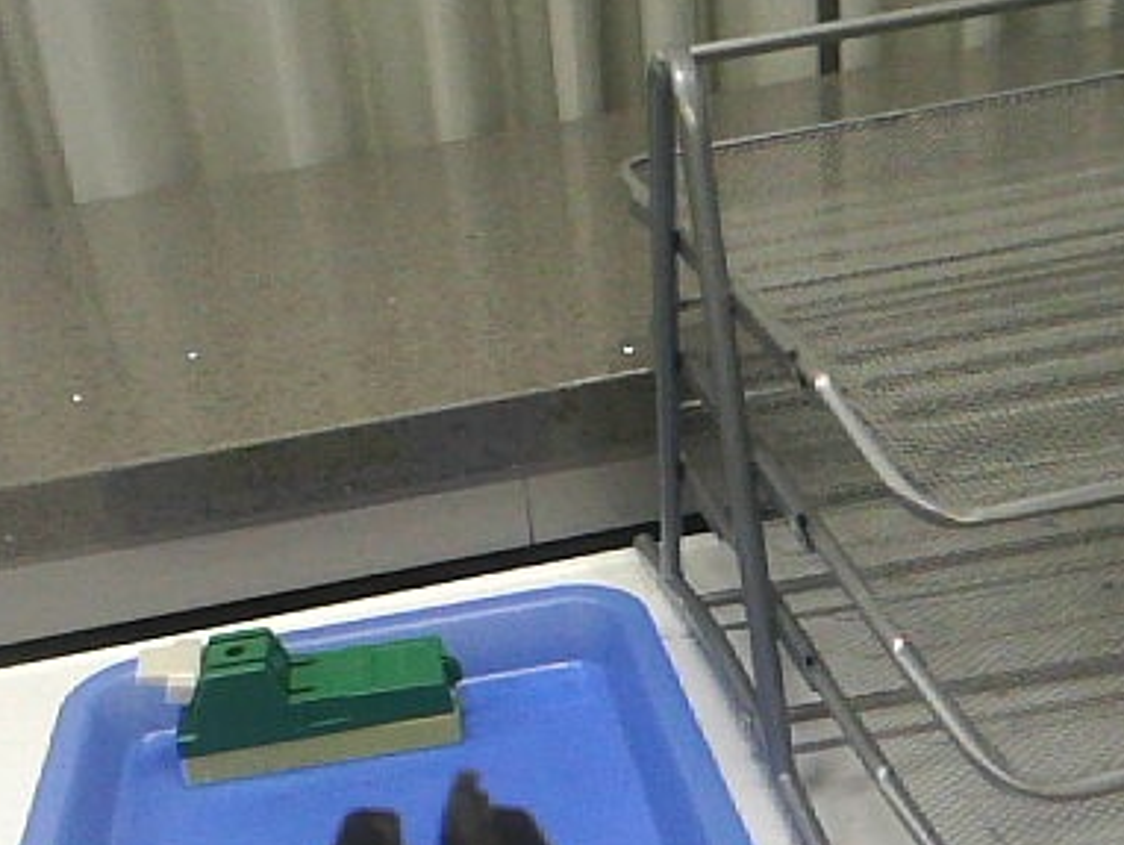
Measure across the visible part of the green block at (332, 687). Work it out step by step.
Actual size ≈ 11.7 cm
Endpoints: (182, 713), (458, 667)
Size in pixels = √((458 − 182)² + (713 − 667)²) = 280 px
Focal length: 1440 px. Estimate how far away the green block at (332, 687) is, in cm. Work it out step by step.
Distance from the camera = focal length × actual size / size in pixels = 1440 × 11.7 / 280 = 60.2 cm
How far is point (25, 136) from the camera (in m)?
1.23
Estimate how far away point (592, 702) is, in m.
0.62
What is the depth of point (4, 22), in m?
1.18
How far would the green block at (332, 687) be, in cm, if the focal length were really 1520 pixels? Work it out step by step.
Distance from the camera = focal length × actual size / size in pixels = 1520 × 11.7 / 280 = 63.5 cm
